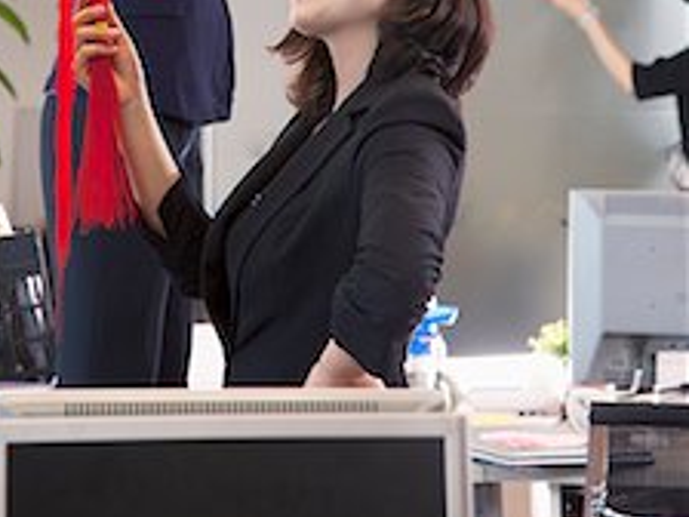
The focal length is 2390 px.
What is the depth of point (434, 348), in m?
3.875
